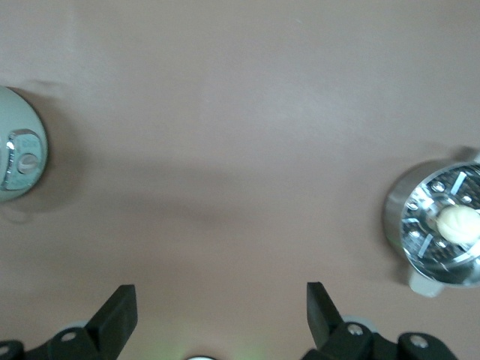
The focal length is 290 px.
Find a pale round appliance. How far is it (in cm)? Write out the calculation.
Location: (22, 131)
Edges: (23, 100), (23, 193)
Size in the image = 193 - 100 = 93 px
True size ≈ 18.5 cm
Depth = focal length * true size / size in the image = 290 * 18.5 / 93 = 57.7 cm
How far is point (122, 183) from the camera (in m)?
0.632
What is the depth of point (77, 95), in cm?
60.7
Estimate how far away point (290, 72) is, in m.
0.571
